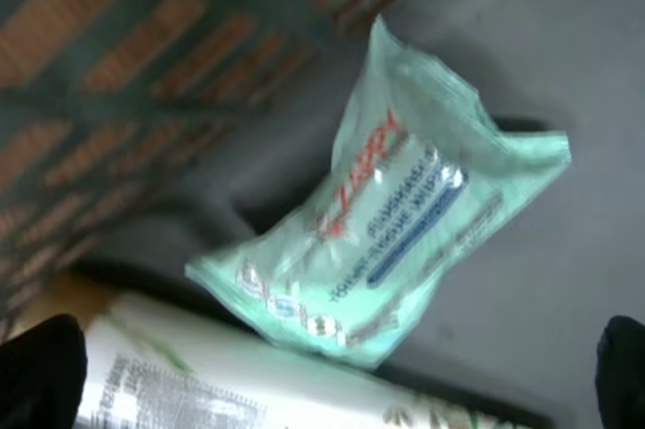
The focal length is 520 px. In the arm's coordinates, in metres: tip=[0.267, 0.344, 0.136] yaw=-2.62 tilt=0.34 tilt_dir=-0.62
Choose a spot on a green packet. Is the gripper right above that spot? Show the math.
Green packet: at (328, 282)
Where the gripper would land: (363, 234)
Offset right in the image ≈ -0.012 m
Offset up in the image ≈ -0.019 m
Image right, in the arm's axes = (cos(yaw), sin(yaw)) = (cos(-2.62), sin(-2.62)) = (-0.867, -0.498)
Image up, in the arm's axes = (-sin(yaw), cos(yaw)) = (0.498, -0.867)
Move = offset right · image right + offset up · image up = -0.012 · (-0.867, -0.498) + (-0.019) · (0.498, -0.867) = (0.001, 0.022) m
Goal = tip + move = (0.267, 0.344) + (0.001, 0.022) = (0.268, 0.366) m
Length of the move = √(0.001² + 0.022²) = 0.022 m
Lined up (within 0.02 m)? 0.022 ≥ 0.02, so no
